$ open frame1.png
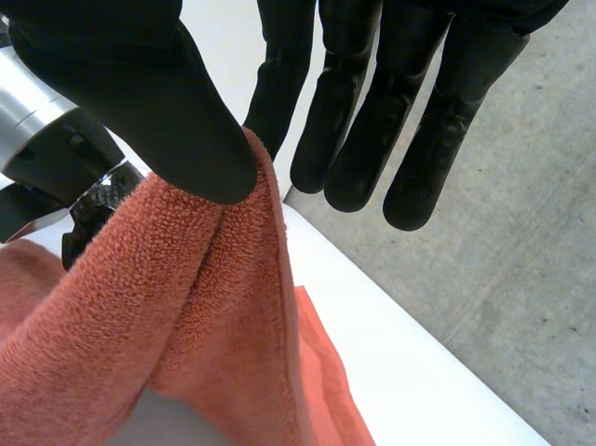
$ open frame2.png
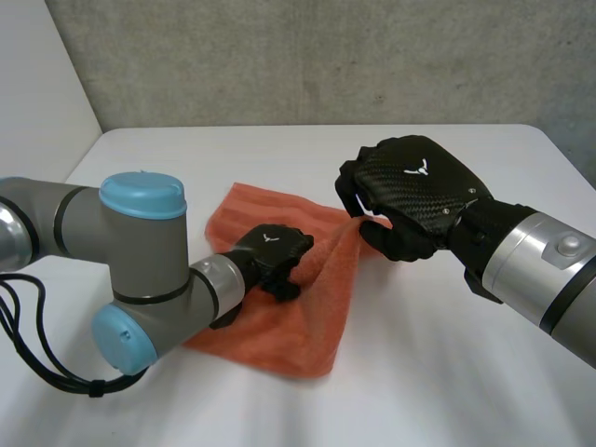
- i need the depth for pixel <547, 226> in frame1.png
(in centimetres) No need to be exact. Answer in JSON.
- {"value_cm": 62}
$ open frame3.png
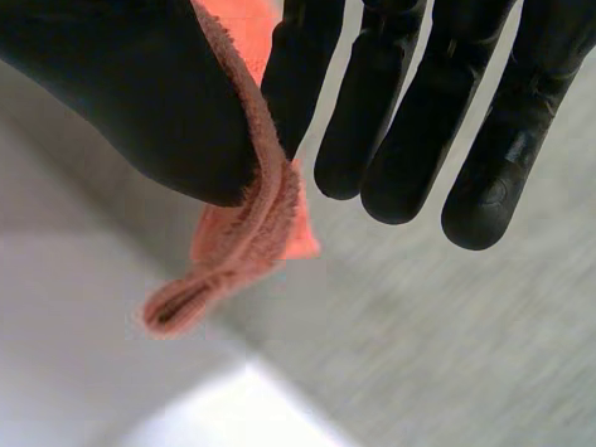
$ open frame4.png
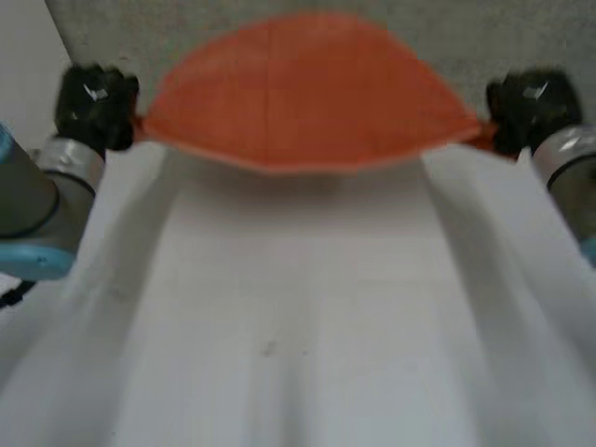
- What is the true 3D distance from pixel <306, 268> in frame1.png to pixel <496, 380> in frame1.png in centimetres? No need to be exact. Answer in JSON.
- {"value_cm": 39}
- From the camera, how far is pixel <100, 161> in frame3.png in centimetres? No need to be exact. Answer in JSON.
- {"value_cm": 65}
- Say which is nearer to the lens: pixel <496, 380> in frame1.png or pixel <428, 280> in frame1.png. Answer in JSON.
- {"value": "pixel <496, 380> in frame1.png"}
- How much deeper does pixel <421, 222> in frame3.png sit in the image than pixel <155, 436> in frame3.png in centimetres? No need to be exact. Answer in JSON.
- {"value_cm": 15}
